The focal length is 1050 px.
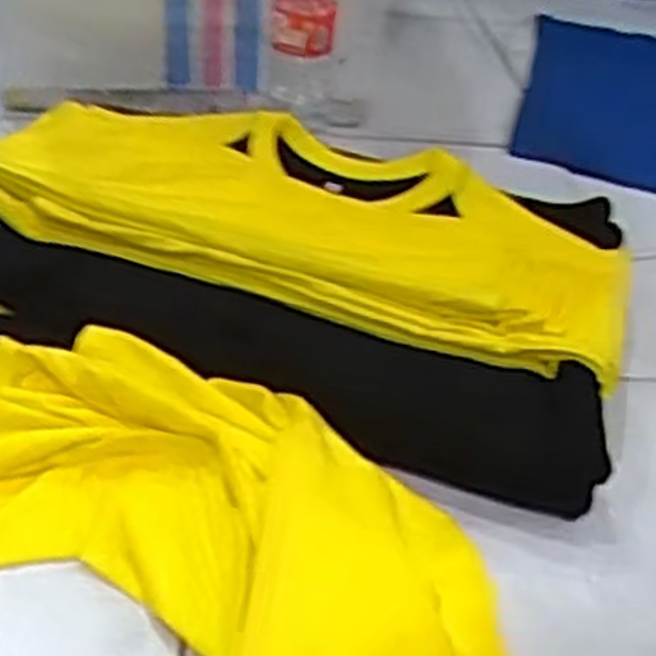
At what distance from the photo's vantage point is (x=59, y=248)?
81.4 cm

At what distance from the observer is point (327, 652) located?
1.811ft

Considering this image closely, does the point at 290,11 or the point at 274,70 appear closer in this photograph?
the point at 290,11

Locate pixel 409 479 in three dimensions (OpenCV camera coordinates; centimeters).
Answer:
(5.4, 10.1, 71.0)

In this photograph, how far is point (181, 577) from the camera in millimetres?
622

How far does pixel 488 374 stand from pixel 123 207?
0.308 m

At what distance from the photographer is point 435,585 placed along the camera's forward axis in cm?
62.5

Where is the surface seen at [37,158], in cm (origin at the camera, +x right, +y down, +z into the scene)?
(-23.1, -13.4, 81.6)

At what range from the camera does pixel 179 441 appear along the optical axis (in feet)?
2.189

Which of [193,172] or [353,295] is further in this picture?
[193,172]

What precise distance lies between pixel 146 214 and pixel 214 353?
0.122m

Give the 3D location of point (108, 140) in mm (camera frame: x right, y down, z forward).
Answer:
(-193, -165, 907)

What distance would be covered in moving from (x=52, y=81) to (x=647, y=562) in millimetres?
764

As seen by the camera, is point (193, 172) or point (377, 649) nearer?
point (377, 649)

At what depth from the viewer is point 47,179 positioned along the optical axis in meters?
0.807

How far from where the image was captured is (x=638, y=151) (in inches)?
50.56

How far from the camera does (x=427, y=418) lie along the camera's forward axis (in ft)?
2.410

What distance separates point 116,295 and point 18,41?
1.306 ft

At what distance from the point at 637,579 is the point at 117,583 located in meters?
0.322

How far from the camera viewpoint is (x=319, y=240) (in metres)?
0.818

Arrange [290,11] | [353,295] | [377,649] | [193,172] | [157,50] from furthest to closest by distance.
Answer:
[157,50] > [290,11] > [193,172] > [353,295] > [377,649]

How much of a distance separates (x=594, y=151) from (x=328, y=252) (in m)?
0.597

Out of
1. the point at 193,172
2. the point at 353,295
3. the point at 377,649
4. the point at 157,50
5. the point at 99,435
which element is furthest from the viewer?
the point at 157,50
